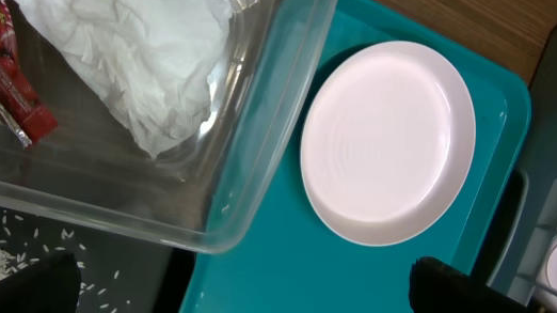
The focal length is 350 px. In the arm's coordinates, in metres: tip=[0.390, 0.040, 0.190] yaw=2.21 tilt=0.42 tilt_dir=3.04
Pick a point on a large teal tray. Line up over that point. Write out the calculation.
Large teal tray: pixel (299, 285)
Going straight down, the gripper lands at: (176, 154)
Error right in the picture ≈ 0.112 m
Error up in the picture ≈ -0.134 m
Picture right, in the arm's axes = (cos(yaw), sin(yaw)) = (cos(2.21), sin(2.21)) = (-0.597, 0.803)
Picture up, in the arm's axes = (-sin(yaw), cos(yaw)) = (-0.803, -0.597)
Move = error right * picture right + error up * picture up = 0.112 * (-0.597, 0.803) + (-0.134) * (-0.803, -0.597) = (0.041, 0.170) m
New position = tip + move = (0.390, 0.040) + (0.041, 0.170) = (0.431, 0.210) m
Length of the move = sqrt(0.041^2 + 0.170^2) = 0.175 m
Lined up before the move (within 0.02 m)? 0.175 >= 0.02, so no
